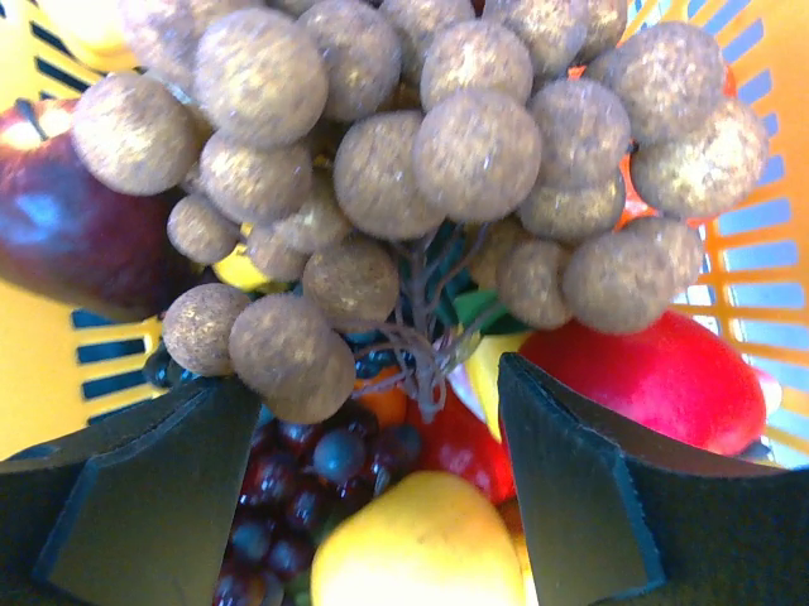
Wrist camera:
The lateral shift required before the jaws line up with the yellow basket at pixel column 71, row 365 is 125 millimetres left.
Moving straight along its axis, the tool tip reaches the level of the yellow basket after 24 millimetres.
